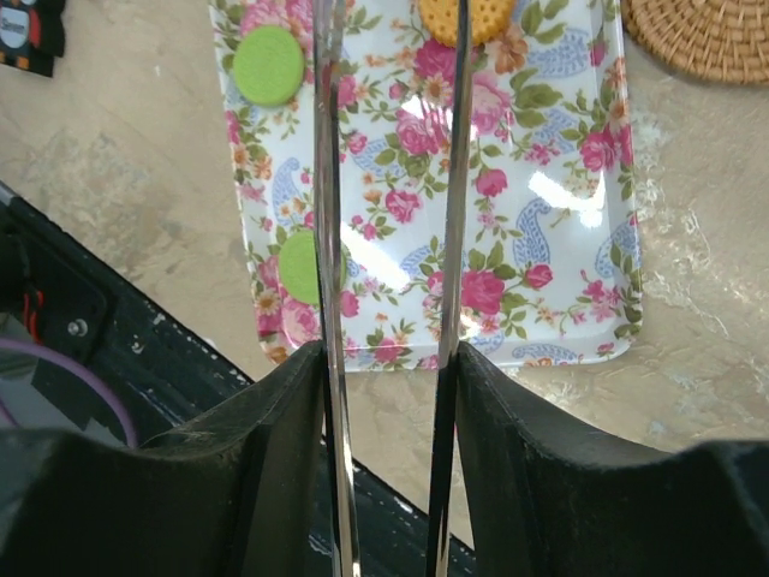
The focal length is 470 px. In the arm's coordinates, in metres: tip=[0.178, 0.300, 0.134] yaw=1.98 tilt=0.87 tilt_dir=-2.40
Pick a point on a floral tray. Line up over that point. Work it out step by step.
Floral tray: at (550, 283)
Where the gripper would land: (468, 315)
Gap right in the picture ≈ 0.043 m
Gap up in the picture ≈ 0.018 m
Picture right, in the arm's axes = (cos(yaw), sin(yaw)) = (cos(1.98), sin(1.98)) = (-0.398, 0.917)
Picture up, in the arm's axes = (-sin(yaw), cos(yaw)) = (-0.917, -0.398)
Move = gap right × picture right + gap up × picture up = 0.043 × (-0.398, 0.917) + 0.018 × (-0.917, -0.398) = (-0.034, 0.032) m
New position = tip + move = (0.178, 0.300) + (-0.034, 0.032) = (0.144, 0.332) m
Length of the move = √((-0.034)² + 0.032²) = 0.047 m
Lined up to begin with (within 0.02 m)? 0.047 ≥ 0.02, so no
